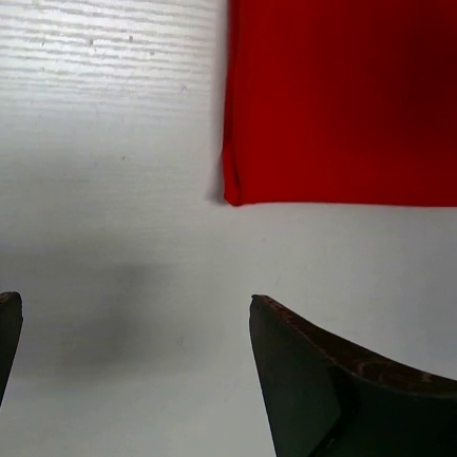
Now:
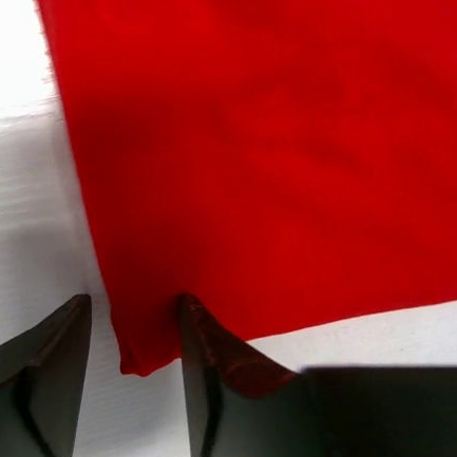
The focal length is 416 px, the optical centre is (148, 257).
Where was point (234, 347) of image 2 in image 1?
on the gripper
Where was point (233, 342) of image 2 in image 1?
on the gripper
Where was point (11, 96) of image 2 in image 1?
out of view
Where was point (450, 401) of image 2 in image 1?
on the gripper
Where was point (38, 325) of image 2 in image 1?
on the gripper
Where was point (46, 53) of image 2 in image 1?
out of view
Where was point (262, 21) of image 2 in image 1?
out of view
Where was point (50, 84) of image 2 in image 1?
out of view
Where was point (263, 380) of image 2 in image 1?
on the gripper
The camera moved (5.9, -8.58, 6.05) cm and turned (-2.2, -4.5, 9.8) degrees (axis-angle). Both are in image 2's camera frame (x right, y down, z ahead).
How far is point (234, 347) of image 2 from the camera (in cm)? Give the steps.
In image 1: it moves with the camera, so can't triangulate
Depth by eye ≈ 9.4 cm
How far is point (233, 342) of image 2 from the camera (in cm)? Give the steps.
In image 1: it moves with the camera, so can't triangulate
Depth by eye ≈ 9.7 cm
